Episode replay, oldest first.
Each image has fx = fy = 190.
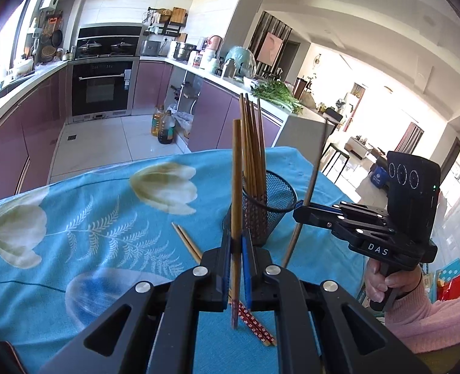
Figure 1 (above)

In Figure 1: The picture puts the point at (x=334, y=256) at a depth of 31.1 cm.
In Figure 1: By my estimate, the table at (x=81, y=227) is 19.7 cm from the camera.
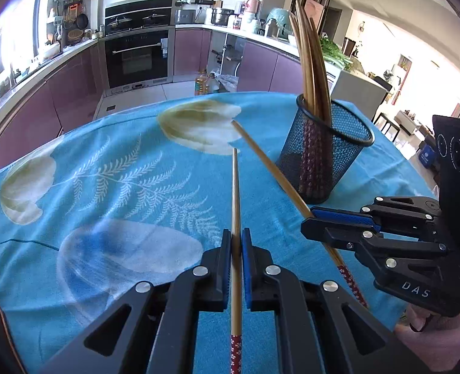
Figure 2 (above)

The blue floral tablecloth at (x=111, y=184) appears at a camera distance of 17.5 cm.
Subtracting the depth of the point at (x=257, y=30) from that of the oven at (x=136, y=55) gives 51.6 cm.
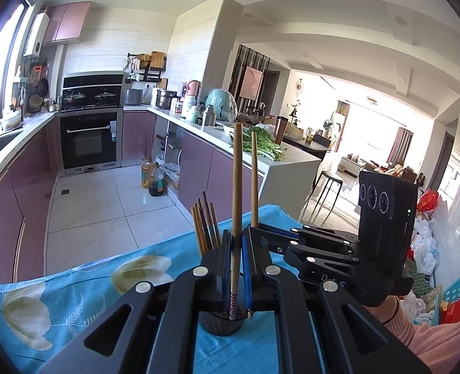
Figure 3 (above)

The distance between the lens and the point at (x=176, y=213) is 163.3 cm.
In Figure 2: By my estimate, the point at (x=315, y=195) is 19.0 cm from the camera.
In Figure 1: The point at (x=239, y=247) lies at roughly 11.3 cm from the camera.
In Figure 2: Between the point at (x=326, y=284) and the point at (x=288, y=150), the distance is 15.3 cm.
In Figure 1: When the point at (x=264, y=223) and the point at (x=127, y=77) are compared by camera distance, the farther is the point at (x=127, y=77).
